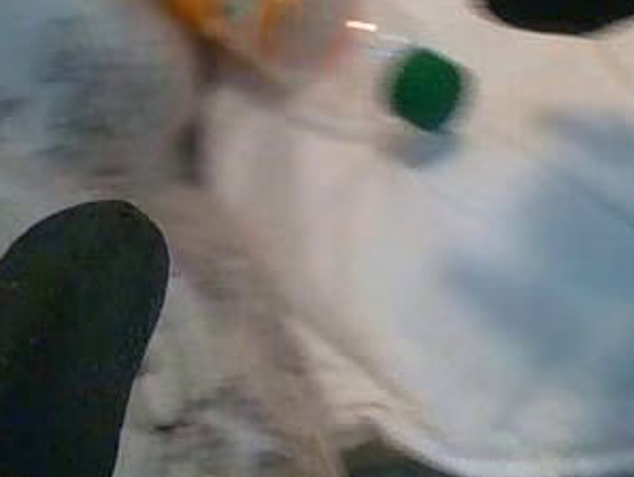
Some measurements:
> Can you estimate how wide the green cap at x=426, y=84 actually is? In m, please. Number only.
0.029
